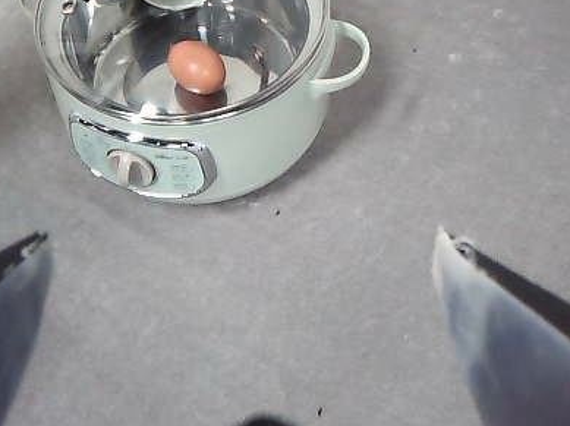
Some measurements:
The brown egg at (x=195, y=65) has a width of 0.048 m.
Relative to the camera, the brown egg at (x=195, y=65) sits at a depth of 0.562 m.
